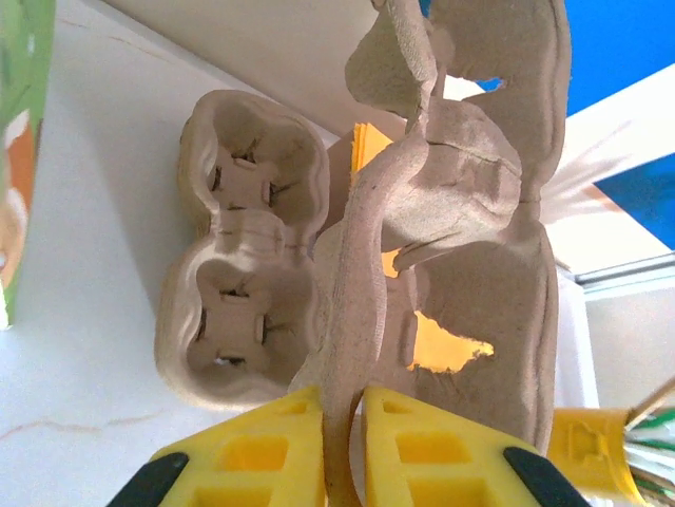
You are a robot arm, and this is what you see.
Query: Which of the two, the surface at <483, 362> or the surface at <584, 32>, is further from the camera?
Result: the surface at <584, 32>
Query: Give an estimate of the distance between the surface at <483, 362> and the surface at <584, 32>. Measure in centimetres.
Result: 32.1 centimeters
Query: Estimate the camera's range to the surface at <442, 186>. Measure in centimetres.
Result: 11.7 centimeters
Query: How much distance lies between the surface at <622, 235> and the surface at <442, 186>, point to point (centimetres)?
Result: 62.2 centimeters
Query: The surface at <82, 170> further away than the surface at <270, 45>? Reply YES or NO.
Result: NO
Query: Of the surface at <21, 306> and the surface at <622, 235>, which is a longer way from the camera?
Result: the surface at <622, 235>
